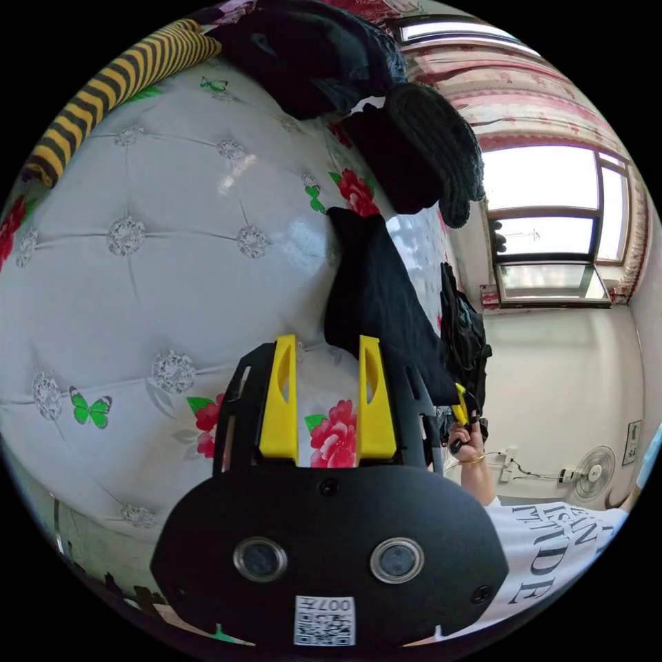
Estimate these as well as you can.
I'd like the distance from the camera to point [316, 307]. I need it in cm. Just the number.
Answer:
28.8
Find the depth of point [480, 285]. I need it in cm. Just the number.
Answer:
209.4
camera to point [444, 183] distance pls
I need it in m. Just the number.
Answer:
0.350
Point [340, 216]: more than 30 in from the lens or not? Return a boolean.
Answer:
false
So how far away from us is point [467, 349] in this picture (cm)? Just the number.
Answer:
102.3
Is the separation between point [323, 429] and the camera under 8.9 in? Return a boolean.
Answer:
false
